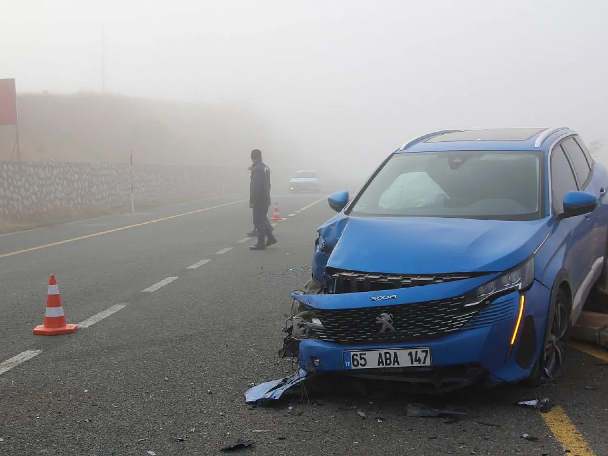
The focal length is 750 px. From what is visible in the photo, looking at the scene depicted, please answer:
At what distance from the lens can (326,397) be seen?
4.95 metres

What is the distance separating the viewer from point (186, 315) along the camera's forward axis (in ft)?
25.7

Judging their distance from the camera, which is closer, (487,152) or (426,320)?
(426,320)

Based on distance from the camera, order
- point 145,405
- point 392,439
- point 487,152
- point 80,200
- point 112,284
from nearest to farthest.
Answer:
point 392,439, point 145,405, point 487,152, point 112,284, point 80,200

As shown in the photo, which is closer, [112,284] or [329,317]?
[329,317]

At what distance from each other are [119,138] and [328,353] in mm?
57910

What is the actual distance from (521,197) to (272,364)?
2283 millimetres

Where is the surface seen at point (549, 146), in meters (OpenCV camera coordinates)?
(2.06, -0.69, 6.22)

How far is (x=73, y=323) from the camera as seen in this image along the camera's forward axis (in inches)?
299

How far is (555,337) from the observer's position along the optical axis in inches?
198

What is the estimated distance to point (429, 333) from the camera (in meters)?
4.46

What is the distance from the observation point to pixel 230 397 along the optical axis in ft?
16.5

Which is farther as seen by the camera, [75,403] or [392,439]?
[75,403]

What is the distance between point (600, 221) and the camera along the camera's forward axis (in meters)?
6.86

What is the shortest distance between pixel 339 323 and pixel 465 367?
81cm

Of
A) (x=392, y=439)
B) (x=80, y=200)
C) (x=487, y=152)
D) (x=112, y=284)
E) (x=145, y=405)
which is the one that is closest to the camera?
(x=392, y=439)

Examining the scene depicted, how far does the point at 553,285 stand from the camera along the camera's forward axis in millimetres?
4827

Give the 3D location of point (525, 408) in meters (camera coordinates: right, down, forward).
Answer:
(1.37, 1.12, 4.58)

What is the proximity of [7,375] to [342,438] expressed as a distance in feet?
9.37

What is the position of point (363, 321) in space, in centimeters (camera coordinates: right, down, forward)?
(37, 57, 459)

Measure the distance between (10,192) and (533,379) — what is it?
2177 centimetres

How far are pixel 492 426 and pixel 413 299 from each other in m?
0.85

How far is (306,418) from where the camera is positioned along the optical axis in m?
4.54
